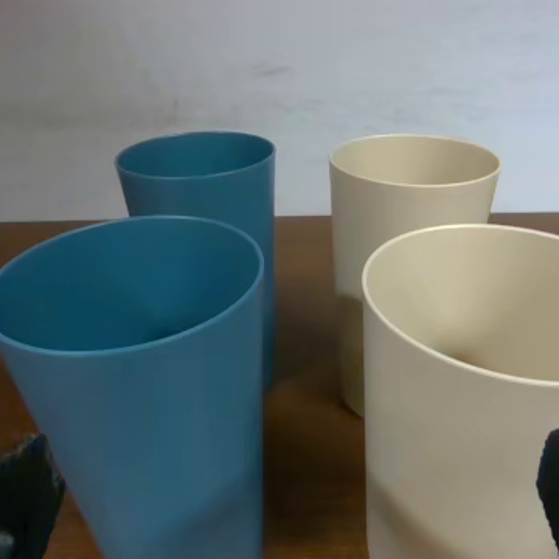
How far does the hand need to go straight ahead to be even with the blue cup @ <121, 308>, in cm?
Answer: 11.1 centimetres
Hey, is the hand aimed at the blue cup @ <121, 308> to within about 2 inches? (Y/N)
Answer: N
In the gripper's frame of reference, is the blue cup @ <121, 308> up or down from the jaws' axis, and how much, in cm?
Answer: down 3.0 centimetres
